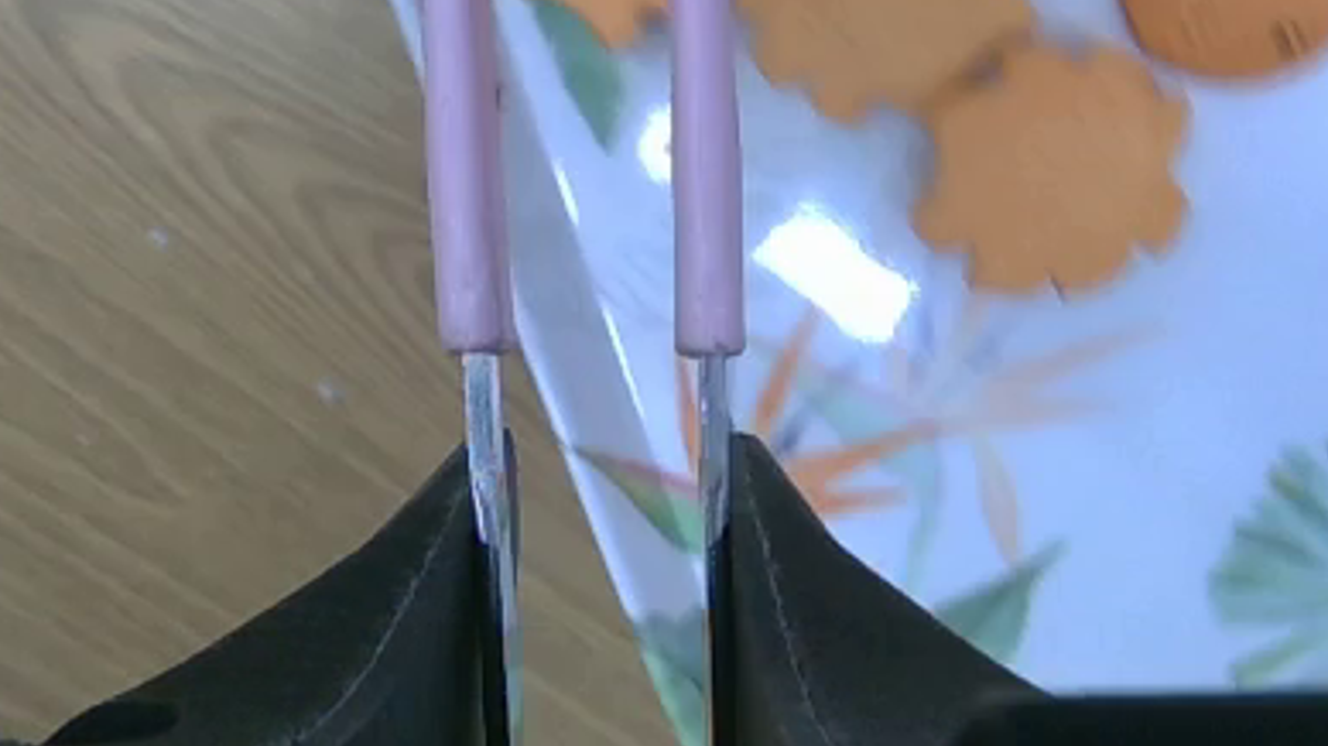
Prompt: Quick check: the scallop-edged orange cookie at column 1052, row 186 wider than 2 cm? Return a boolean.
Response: true

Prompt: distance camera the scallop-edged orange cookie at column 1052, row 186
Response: About 21.7 cm.

